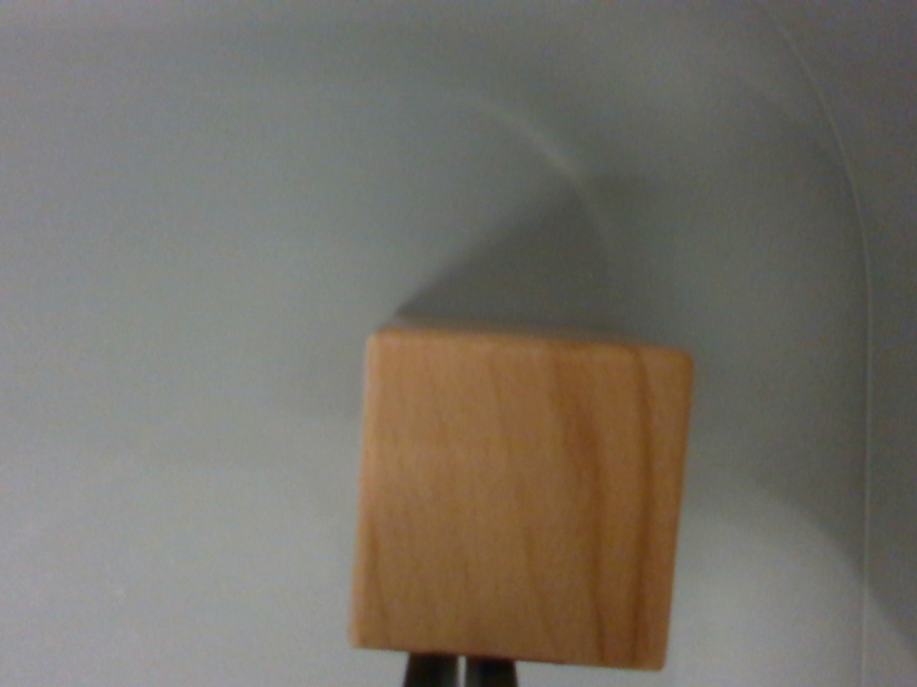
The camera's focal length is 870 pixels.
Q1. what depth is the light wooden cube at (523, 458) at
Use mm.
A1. I'd say 119mm.

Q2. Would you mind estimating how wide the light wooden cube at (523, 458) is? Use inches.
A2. About 1.7in across.

